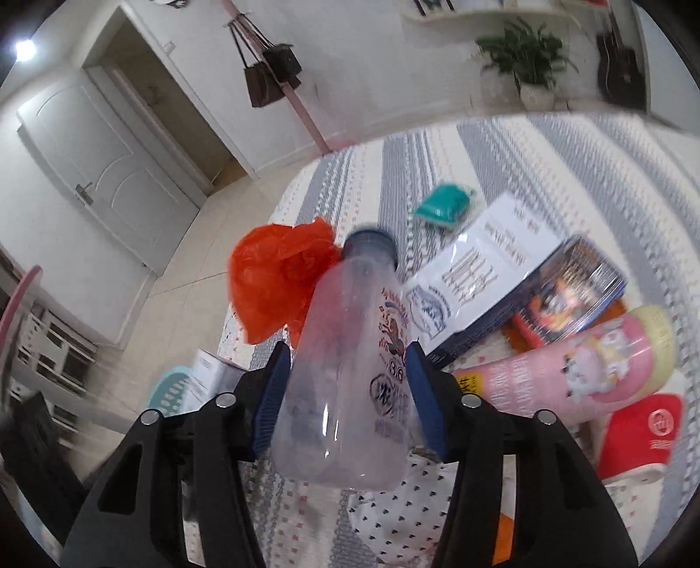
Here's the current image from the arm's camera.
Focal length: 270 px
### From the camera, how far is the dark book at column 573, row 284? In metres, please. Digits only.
0.140

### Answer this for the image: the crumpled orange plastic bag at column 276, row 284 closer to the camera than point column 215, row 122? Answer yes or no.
yes

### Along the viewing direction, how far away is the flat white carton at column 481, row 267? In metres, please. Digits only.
0.152

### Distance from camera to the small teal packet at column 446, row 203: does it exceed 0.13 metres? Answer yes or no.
yes

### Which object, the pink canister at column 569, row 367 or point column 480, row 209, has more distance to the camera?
point column 480, row 209

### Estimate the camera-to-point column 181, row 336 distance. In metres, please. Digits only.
1.081

